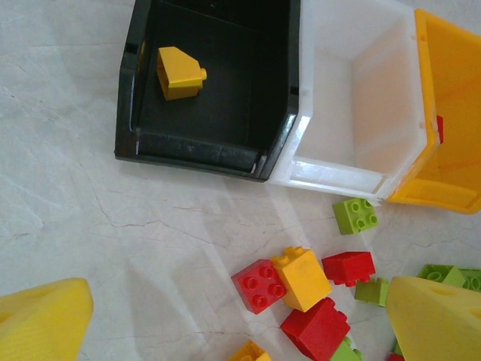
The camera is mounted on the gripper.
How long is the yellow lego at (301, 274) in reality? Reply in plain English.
Taking its longest dimension, the yellow lego at (301, 274) measures about 49mm.
